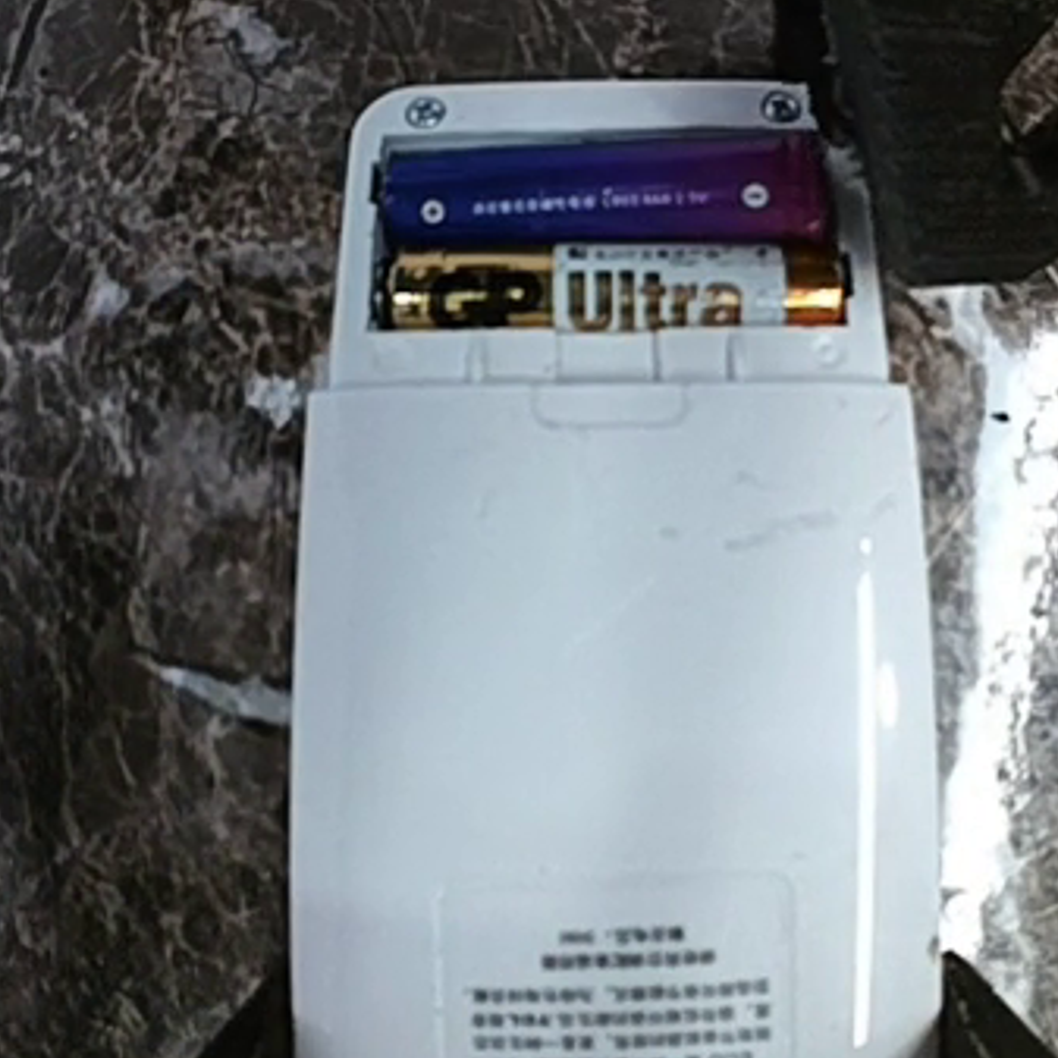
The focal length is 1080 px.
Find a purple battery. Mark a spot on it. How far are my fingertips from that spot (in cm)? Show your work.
Where the fingertips would meet: pixel (617, 1020), depth ≈ 9.2 cm
Purple battery: pixel (670, 186), depth ≈ 10.0 cm
Forward = object depth - fingertip depth = 10.0 - 9.2 = 0.8 cm
Right of the fingertips ≈ 0.5 cm
Down from the fingertips ≈ -7.9 cm
Total distance = √(forward² + right² + down²) = √(0.8² + 0.5² + (-7.9)²) = 8.0 cm
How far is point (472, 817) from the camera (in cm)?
8.3
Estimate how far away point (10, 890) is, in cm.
9.8
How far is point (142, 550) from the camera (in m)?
0.11
